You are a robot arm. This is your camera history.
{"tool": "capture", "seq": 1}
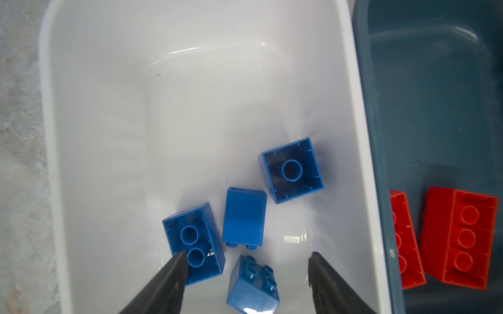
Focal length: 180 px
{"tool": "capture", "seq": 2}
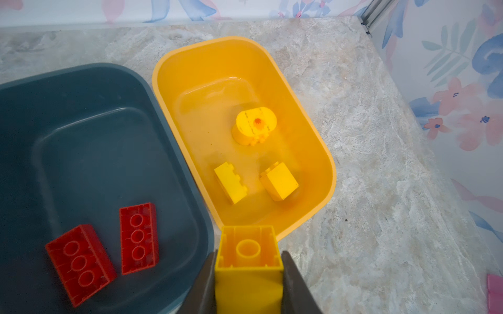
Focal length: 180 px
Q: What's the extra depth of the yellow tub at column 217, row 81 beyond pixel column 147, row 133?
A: 46 mm.
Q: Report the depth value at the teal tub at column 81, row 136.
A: 225 mm.
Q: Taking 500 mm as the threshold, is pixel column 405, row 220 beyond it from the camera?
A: No.
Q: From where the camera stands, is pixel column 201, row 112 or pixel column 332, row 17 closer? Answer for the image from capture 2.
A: Pixel column 201, row 112.
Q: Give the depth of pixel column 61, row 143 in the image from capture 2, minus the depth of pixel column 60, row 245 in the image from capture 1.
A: 129 mm.
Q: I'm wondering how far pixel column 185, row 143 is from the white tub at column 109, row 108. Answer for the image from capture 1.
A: 56 mm.
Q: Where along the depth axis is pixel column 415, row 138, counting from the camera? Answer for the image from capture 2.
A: 366 mm.
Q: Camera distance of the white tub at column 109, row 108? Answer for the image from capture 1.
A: 126 mm.
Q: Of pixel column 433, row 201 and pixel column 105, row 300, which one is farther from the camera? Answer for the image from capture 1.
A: Pixel column 433, row 201.
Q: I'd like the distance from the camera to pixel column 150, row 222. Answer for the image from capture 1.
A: 151 mm.
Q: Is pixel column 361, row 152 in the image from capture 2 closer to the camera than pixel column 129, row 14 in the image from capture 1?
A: No.
